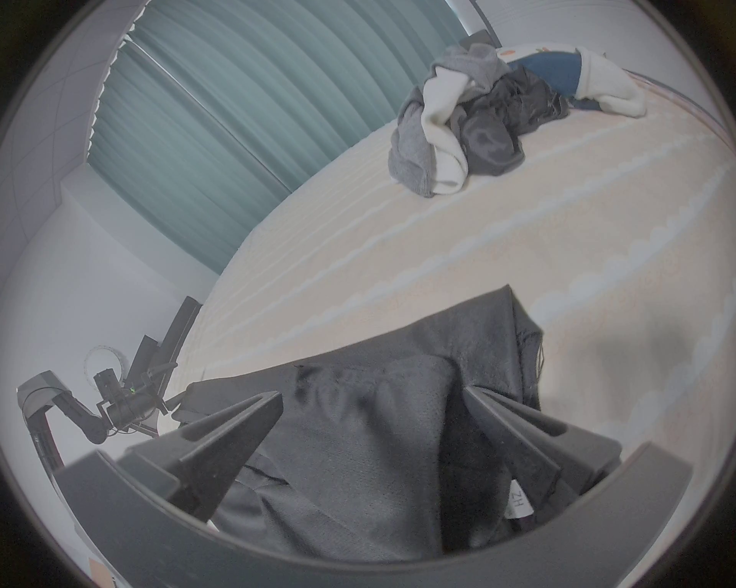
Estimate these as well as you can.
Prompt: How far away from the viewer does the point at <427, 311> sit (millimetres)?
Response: The point at <427, 311> lies at roughly 139 millimeters from the camera.

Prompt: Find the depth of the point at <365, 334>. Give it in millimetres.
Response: The distance between the lens and the point at <365, 334> is 161 millimeters.

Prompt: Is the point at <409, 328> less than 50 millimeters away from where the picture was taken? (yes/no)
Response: No

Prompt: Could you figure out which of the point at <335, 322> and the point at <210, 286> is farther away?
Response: Measured from the camera, the farther of the point at <335, 322> and the point at <210, 286> is the point at <210, 286>.

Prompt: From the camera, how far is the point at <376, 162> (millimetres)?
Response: The estimated depth of the point at <376, 162> from the camera is 442 millimeters.

